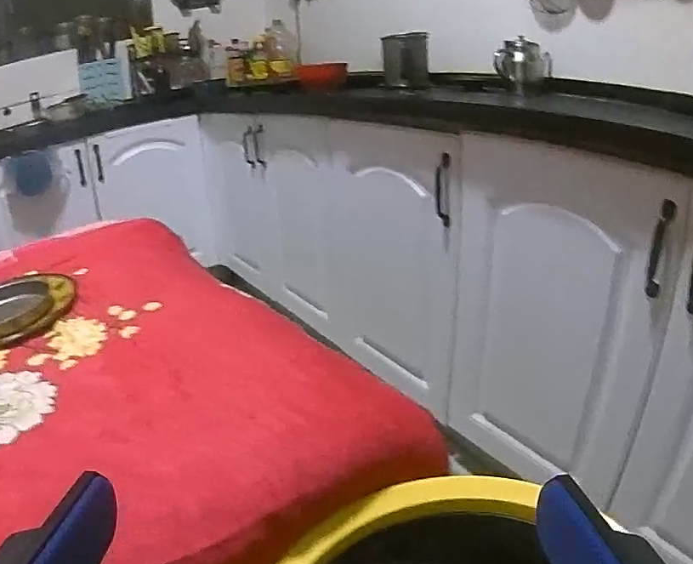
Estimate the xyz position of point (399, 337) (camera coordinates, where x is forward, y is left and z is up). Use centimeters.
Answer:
(111.7, -11.4, -11.8)

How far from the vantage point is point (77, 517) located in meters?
0.086

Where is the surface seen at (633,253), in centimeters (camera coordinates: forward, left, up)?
(60.3, -37.1, 4.4)

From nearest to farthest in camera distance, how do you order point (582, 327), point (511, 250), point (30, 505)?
1. point (30, 505)
2. point (582, 327)
3. point (511, 250)

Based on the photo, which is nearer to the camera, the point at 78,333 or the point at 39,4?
the point at 78,333

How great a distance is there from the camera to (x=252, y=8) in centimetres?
220.3

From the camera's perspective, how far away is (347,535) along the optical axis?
1.074ft

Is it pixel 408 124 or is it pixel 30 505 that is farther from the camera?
pixel 408 124

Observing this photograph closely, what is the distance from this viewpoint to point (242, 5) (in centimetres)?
218.2

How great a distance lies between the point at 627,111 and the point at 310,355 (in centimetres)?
67.2

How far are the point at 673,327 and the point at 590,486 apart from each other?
1.069ft

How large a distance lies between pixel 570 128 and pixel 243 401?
533 mm

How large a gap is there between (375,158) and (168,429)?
778 mm

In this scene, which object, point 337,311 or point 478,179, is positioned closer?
point 478,179

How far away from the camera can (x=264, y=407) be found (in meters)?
0.366

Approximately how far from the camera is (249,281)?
70.57 inches

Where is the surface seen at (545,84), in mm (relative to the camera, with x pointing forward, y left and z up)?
(1183, -499, 504)

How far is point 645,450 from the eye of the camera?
639 millimetres

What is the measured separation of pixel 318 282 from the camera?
135.8 cm

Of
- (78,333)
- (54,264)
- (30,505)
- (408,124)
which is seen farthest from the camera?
(408,124)

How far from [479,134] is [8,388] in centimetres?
71.4

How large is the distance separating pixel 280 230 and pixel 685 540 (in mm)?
1244

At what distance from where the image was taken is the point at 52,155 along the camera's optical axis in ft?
4.876
